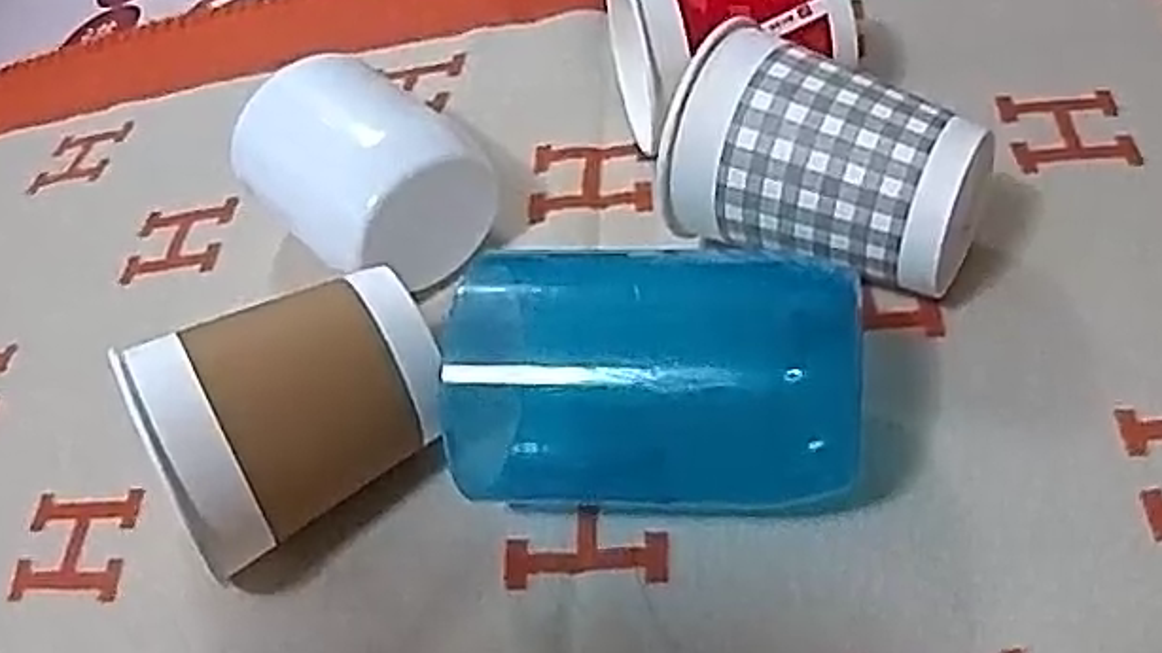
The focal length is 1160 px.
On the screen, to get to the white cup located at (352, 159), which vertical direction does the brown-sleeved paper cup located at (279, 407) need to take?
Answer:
up
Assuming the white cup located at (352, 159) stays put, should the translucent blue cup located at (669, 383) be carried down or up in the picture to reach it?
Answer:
up
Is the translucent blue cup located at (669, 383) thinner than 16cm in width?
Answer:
Yep
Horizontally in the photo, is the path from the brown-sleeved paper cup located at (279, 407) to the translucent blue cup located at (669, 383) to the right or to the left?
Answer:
right
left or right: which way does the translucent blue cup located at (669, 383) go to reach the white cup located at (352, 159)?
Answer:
left
